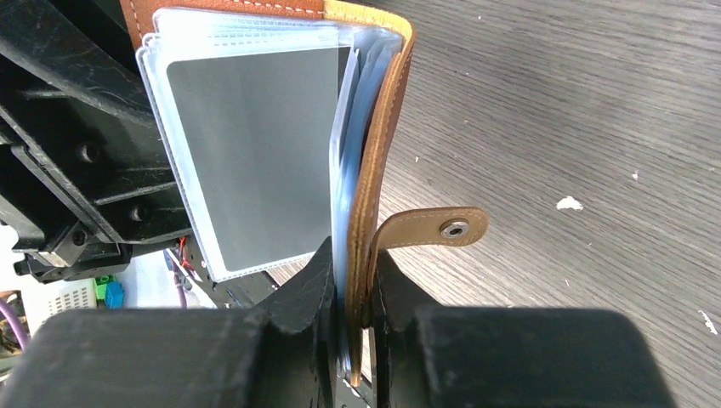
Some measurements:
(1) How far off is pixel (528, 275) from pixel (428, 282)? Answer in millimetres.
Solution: 61 mm
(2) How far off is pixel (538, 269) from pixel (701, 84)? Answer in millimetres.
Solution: 96 mm
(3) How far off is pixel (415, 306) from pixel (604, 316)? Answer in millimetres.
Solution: 50 mm
